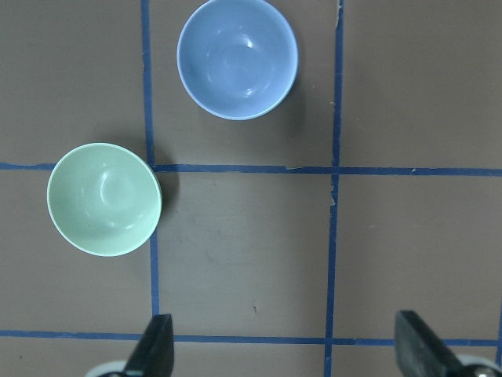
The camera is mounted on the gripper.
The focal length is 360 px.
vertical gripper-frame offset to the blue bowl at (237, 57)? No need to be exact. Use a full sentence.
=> In the gripper frame, the vertical correction needed to align with the blue bowl at (237, 57) is 0.19 m up.
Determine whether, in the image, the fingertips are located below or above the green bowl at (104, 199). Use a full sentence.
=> In the image, the fingertips are below the green bowl at (104, 199).
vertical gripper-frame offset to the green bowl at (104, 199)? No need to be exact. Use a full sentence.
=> In the gripper frame, the vertical correction needed to align with the green bowl at (104, 199) is 0.01 m up.
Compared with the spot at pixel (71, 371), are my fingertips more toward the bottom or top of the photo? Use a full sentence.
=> The fingertips are closer to the top edge than the spot at pixel (71, 371).
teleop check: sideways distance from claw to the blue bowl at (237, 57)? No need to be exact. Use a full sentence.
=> The lateral move that lines the hand up with the blue bowl at (237, 57) is 0.03 m left.
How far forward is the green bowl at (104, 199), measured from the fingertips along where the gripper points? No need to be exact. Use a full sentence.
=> The green bowl at (104, 199) lies ahead of the gripper tips, along the gripper axis, by 0.31 m.
